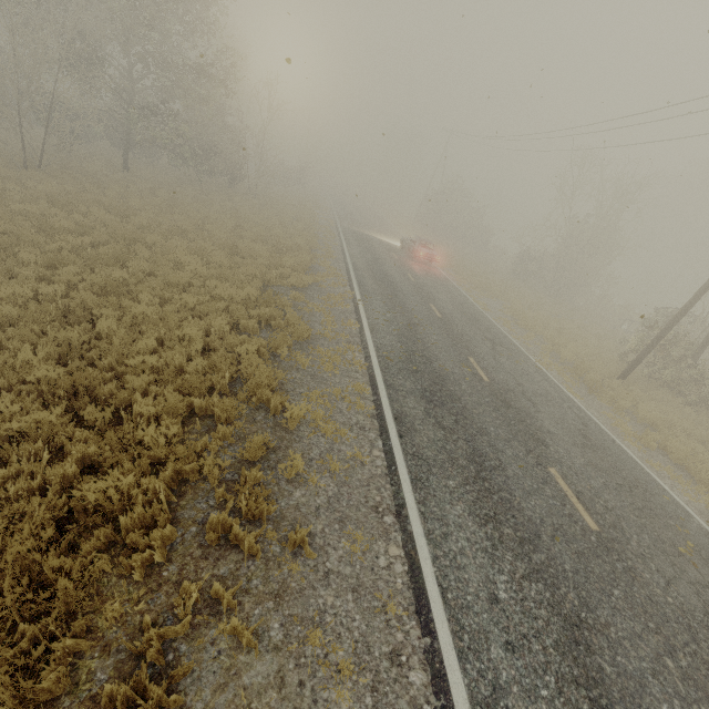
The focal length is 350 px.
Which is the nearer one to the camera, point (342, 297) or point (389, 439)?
point (389, 439)

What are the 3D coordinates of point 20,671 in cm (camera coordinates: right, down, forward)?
(-293, 278, 311)

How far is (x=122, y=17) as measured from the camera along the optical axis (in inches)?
704

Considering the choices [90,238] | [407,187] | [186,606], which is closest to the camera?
[186,606]

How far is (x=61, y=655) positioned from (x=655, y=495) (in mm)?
10970

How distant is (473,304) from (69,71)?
76.9ft

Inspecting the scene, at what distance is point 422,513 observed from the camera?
5859mm

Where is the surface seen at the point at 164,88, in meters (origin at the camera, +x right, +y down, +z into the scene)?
(-10.89, -15.27, 20.31)

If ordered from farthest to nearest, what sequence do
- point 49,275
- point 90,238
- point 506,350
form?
point 506,350 > point 90,238 > point 49,275

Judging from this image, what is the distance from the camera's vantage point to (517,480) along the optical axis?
7.18 metres

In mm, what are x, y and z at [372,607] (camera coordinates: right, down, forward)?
(233, 3233, 4527)

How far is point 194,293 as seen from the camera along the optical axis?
10922 mm

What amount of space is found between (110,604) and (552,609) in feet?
18.2

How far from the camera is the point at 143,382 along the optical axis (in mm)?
6453

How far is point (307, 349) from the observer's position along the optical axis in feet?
32.5

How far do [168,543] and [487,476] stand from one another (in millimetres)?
5601

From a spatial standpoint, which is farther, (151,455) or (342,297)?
(342,297)

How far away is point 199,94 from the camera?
19.3m

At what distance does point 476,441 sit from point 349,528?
12.7 ft

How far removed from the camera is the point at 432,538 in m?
5.48

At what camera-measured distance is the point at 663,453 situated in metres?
10.8

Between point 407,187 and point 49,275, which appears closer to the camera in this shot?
point 49,275
